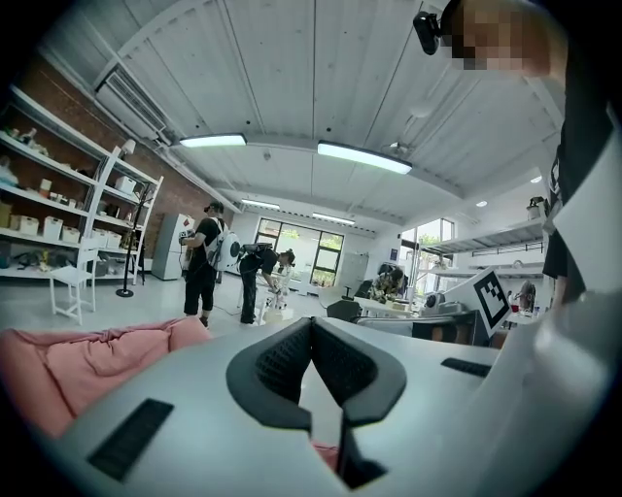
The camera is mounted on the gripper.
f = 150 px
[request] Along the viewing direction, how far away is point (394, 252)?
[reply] Depth: 491.7 cm.
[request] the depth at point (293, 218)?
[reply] The camera is 505.0 cm from point (293, 218).
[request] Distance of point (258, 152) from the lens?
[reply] 254.7 cm from the camera.
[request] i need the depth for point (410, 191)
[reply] 264.5 cm, roughly.
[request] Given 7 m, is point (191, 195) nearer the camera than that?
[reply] Yes
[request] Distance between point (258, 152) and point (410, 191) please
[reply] Estimated: 323.8 cm.
